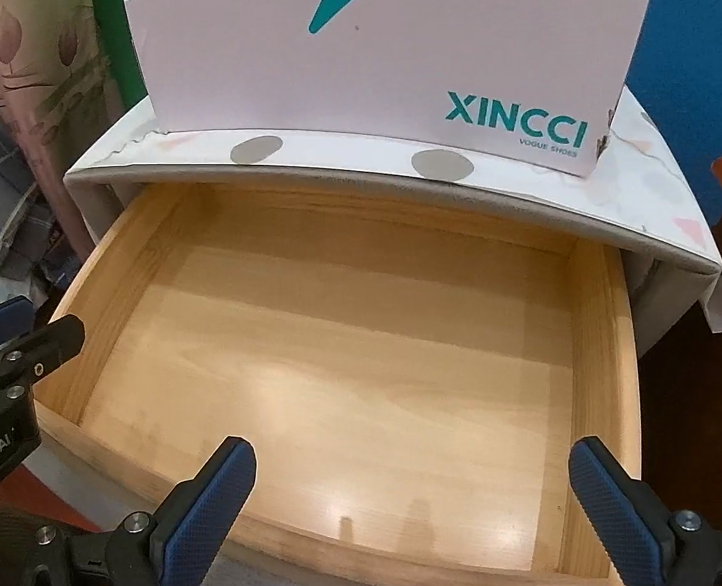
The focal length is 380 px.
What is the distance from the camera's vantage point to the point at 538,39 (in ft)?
0.46

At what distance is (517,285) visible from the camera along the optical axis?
31.7 centimetres

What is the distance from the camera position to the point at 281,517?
0.21m

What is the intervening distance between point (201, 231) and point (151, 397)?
0.18 metres

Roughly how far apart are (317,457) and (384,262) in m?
0.18

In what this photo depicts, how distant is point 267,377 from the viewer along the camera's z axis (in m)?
0.28

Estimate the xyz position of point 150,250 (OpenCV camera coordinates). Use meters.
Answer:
(-0.207, -0.046, 0.329)

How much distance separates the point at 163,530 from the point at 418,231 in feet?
1.10

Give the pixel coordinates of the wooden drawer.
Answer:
[606,380]

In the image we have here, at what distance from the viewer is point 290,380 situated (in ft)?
0.90

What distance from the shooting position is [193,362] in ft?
0.94

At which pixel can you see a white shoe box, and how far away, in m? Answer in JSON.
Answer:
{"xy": [383, 66], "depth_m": 0.183}

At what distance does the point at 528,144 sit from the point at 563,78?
0.05 meters

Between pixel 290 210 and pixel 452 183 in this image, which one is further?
pixel 290 210

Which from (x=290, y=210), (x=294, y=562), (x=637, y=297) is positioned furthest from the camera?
(x=290, y=210)

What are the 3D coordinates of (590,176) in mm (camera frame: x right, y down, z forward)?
(135, -74, 190)

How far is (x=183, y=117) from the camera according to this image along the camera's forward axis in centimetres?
24.3

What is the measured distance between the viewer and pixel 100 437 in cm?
24.7

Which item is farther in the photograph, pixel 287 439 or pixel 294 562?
pixel 287 439
